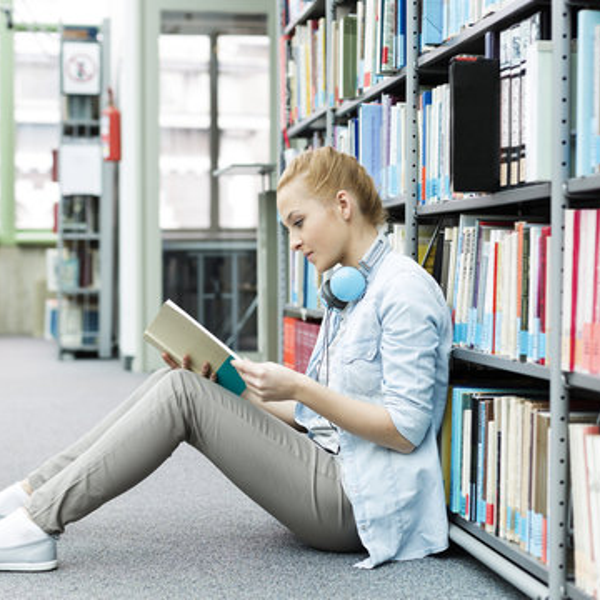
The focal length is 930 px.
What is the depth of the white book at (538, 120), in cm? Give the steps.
Endpoints: (539, 40), (538, 182)
Physical size ≈ 22.8 cm
Size in the image = √((539 − 538)² + (182 − 40)²) = 142 px
Depth = focal length × physical size ÷ size in the image = 930 × 22.8 ÷ 142 = 149.3 cm
